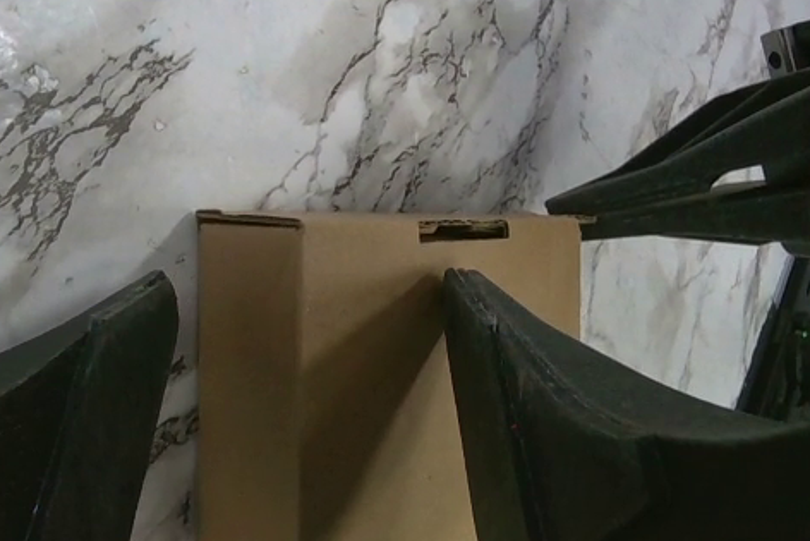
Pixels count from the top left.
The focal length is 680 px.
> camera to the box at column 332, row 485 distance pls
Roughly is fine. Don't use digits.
thirteen centimetres
